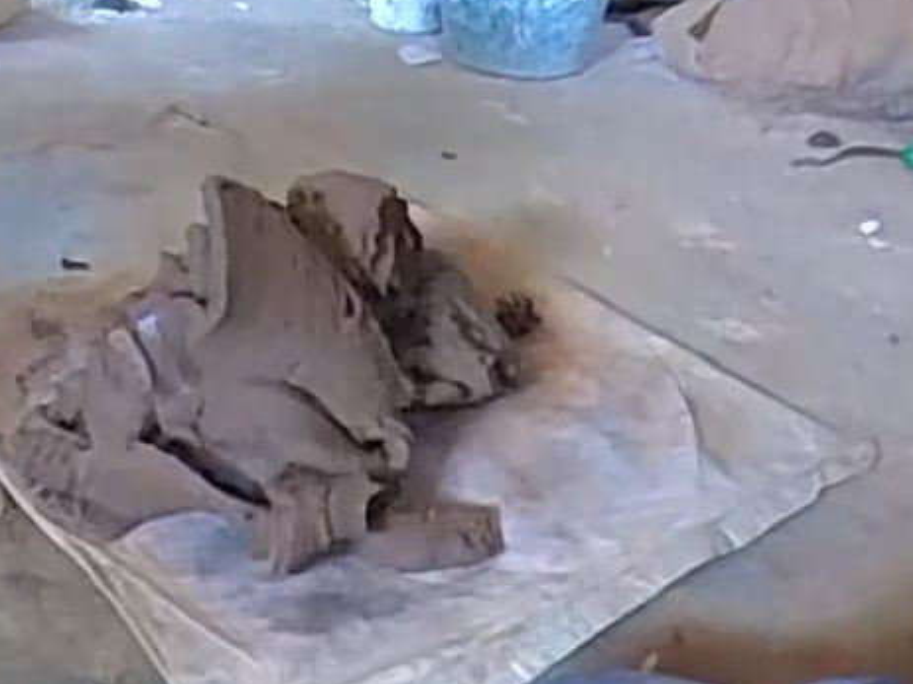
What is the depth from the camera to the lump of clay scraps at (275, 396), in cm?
78.1
